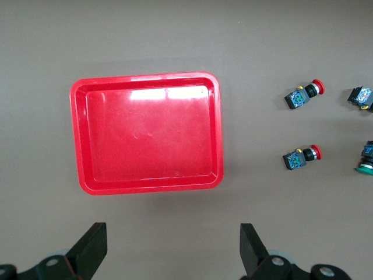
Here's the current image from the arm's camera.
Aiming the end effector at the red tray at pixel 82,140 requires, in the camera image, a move up.
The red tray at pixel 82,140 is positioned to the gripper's left.
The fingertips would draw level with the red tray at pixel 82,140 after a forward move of three hundred fifty-five millimetres.
